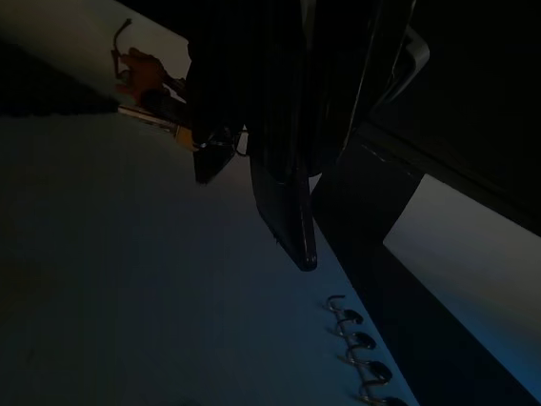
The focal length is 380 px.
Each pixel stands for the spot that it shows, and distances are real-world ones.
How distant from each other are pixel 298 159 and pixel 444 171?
0.947 m

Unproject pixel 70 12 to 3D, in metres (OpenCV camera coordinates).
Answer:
(-0.448, -0.426, 0.849)

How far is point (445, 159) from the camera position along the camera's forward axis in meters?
0.930

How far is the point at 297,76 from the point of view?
7.5 centimetres

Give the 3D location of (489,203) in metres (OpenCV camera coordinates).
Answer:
(0.542, 0.002, 0.949)

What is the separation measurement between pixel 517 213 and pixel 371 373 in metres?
0.858

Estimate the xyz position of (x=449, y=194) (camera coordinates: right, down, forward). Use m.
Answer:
(0.448, -0.020, 0.961)

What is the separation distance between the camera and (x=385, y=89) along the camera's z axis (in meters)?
0.080

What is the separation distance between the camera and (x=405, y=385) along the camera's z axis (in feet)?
0.974

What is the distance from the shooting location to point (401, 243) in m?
0.970

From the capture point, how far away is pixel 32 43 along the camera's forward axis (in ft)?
2.834

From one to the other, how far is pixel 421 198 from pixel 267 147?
0.958 metres

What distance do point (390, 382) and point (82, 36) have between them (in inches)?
36.65

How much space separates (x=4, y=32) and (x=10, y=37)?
3.0 centimetres

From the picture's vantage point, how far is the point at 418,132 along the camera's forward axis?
3.007ft

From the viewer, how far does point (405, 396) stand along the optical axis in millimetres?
280

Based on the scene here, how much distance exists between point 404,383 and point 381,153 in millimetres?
726

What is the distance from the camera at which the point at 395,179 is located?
968mm
